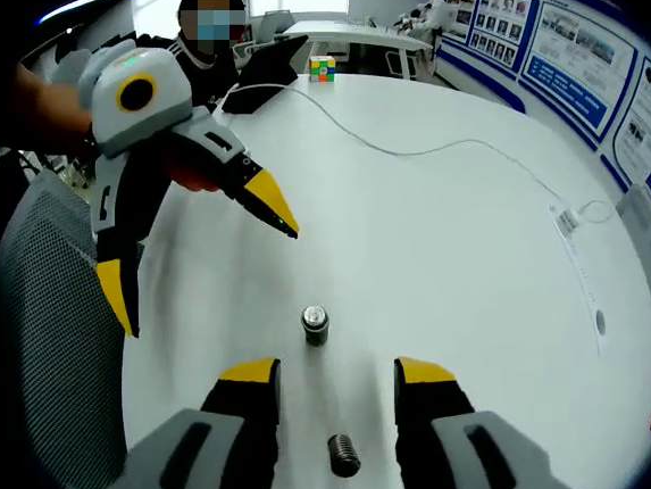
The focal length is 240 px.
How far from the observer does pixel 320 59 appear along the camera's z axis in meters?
0.43

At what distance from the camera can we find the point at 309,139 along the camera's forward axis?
1.042ft

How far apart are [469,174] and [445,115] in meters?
0.20

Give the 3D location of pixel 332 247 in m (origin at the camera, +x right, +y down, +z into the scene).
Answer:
(0.006, 0.003, 0.218)

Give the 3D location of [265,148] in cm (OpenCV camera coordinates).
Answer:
(-8.5, -13.3, 30.7)

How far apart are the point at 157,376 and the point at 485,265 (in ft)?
1.08

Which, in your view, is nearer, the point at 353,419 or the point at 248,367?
the point at 248,367

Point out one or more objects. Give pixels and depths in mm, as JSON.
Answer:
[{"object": "colour cube", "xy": [323, 69], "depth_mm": 450}]

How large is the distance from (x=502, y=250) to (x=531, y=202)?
0.15 metres

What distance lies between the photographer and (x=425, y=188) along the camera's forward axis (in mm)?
266

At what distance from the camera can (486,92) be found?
1.96 m

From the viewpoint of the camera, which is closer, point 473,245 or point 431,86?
point 473,245

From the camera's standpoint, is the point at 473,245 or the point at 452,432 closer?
the point at 452,432

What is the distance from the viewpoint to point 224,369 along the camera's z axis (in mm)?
156

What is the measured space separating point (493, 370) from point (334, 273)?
0.560ft

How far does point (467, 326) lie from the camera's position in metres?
0.17

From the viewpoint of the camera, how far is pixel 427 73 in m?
1.77

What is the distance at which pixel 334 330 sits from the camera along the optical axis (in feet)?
0.58
